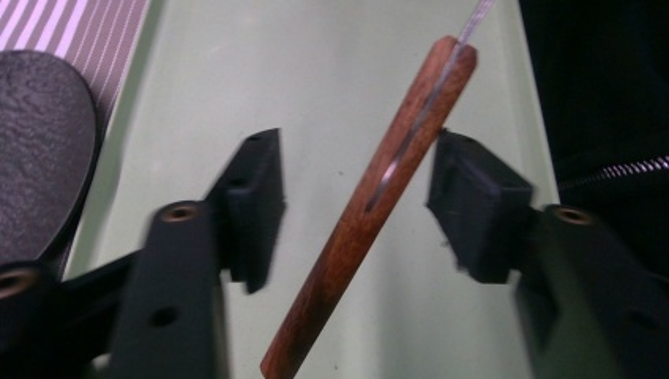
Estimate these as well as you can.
Q: From this vantage point, how far off is the point at (598, 210) (cm)? Return JSON.
A: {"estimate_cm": 17.0}
Q: Estimate depth: the point at (415, 146). Give it in cm. Return JSON.
A: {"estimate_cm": 7.6}
Q: Measured from the camera, is the point at (404, 212) farther than the point at (382, 33)? Return JSON.
A: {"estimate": false}
Q: Need to know the nearer one: the point at (571, 52) or the point at (130, 100). Return JSON.
A: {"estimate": "point at (571, 52)"}
Q: How far would I have to move to get from the point at (598, 210) to the point at (382, 33) in a straight line (cm)? Return JSON.
A: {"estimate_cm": 16.5}
Q: From the camera, how far is the point at (78, 269) (cm)? Return JSON.
A: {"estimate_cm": 19.9}
Q: Find the distance between the point at (571, 52) and the point at (404, 212). Give it in cm. Return JSON.
A: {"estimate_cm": 14.0}
Q: How far from the point at (78, 269) is the point at (415, 146) (cm)? Return JSON.
A: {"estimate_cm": 21.5}
